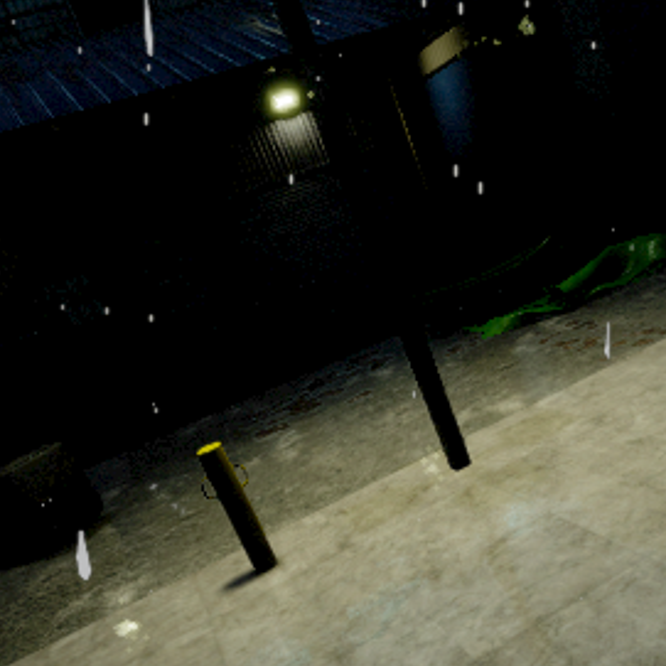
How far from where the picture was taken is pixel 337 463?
9.75 m

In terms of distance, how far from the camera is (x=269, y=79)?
2238 centimetres

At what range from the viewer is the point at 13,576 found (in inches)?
412

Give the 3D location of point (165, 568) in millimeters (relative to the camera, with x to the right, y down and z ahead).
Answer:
(-1692, 2523, 8518)

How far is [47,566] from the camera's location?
1031 centimetres

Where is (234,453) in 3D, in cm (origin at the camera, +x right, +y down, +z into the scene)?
(-139, 189, 1227)

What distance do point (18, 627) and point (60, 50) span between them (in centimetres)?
1507

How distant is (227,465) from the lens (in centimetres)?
687

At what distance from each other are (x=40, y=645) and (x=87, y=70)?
13.2 m

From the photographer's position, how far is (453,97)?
2192cm

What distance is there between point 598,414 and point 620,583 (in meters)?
3.18

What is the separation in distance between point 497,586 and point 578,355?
19.0ft

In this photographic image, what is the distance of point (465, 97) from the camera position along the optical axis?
2130cm

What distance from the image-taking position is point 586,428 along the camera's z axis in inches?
283

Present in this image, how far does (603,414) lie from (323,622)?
3.51 meters

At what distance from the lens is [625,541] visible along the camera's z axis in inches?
193

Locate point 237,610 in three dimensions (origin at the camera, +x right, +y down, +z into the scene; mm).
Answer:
(-752, 2280, 6421)
